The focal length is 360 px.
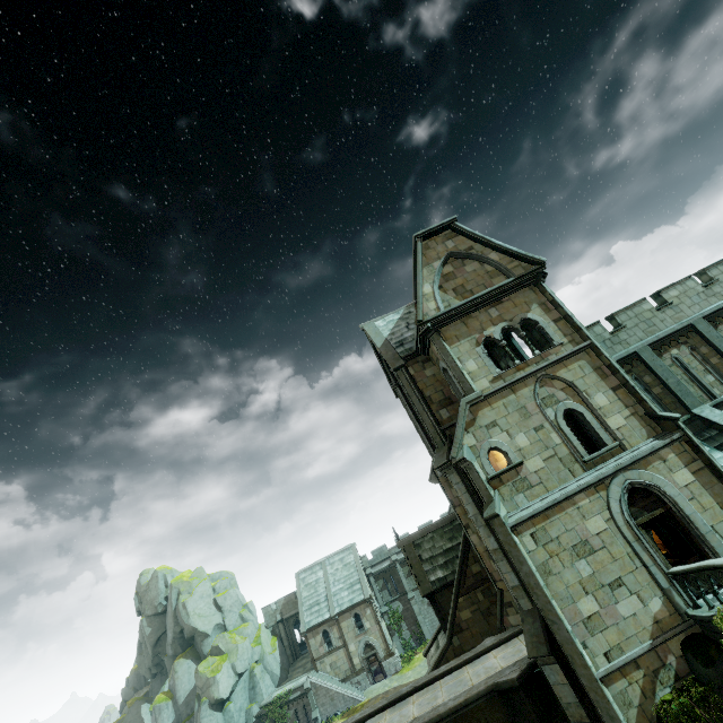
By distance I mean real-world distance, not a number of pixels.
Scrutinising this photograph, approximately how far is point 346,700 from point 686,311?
147ft

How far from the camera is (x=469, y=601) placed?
2056 cm

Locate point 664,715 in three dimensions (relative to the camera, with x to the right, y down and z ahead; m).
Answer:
(8.39, 9.80, 10.00)

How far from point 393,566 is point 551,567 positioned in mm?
40244

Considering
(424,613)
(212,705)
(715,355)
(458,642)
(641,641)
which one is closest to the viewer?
(641,641)

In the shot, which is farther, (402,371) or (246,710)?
(246,710)

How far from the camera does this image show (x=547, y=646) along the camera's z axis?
12516 millimetres

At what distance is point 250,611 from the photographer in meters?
46.2

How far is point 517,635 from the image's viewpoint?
16.1 meters

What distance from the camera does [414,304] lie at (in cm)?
2222

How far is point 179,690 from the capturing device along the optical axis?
40125 mm

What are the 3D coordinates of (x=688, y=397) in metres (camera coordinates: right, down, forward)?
(14.69, 1.60, 16.23)

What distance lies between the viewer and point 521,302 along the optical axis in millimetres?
16781

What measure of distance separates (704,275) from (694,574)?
15917 mm

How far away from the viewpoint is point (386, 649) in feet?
131

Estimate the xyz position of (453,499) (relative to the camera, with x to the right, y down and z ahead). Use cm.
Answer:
(484, 727, 1898)

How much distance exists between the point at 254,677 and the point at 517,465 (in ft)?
145

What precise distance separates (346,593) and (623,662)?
38532mm

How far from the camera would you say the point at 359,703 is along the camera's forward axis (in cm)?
3612

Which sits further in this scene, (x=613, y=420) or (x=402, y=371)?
(x=402, y=371)

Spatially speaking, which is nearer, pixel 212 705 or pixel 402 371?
pixel 402 371

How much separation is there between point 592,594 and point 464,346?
387 inches

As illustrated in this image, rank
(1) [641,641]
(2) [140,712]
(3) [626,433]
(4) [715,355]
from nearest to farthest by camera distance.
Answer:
(1) [641,641], (3) [626,433], (4) [715,355], (2) [140,712]
